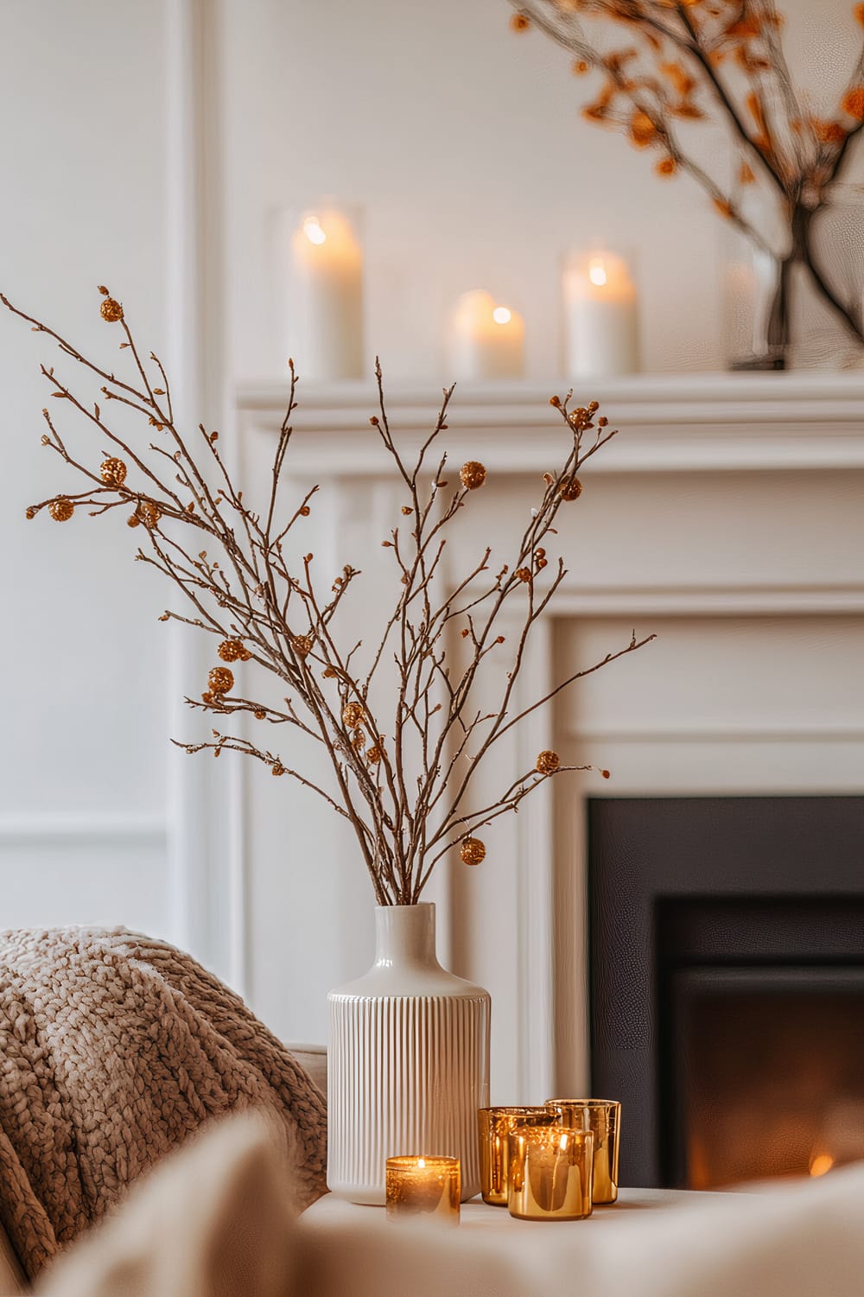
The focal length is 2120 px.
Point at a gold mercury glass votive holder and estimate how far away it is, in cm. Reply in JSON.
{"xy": [603, 1139], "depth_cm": 159.3}
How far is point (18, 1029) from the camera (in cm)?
144.6
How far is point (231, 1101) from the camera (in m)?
1.570
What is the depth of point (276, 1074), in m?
1.673
